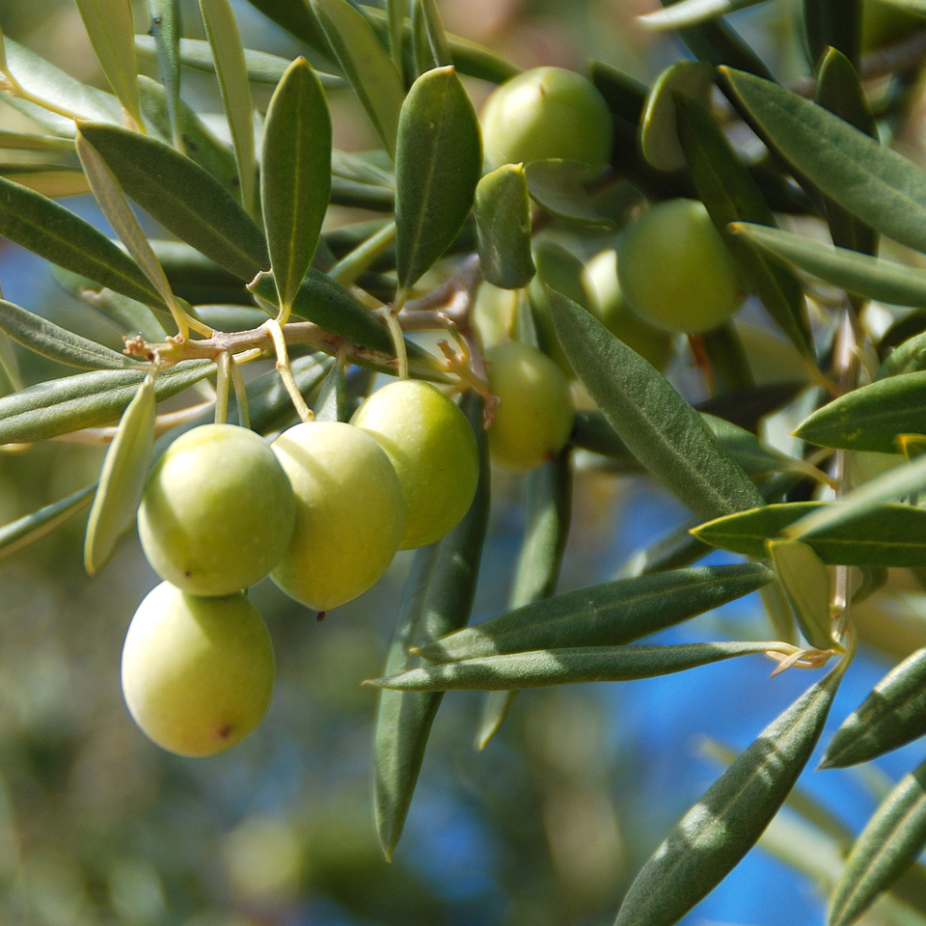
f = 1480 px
Looking at the surface at <696, 320> and the unripe olive @ <338, 512>, the camera sits closer to the unripe olive @ <338, 512>.
The straight-line distance between the unripe olive @ <338, 512> and the leaf @ <420, 624> is 4.5 cm.
As the crow flies, the surface at <696, 320> to the shaded leaf @ <605, 612> is 5.6 cm.
Looking through the camera, the leaf @ <420, 624> is about 19.6 cm away.
Between the surface at <893, 723> and the surface at <436, 93>, the distance is 8.9 cm.
The surface at <436, 93> appears at a camera distance of 16.8 cm.
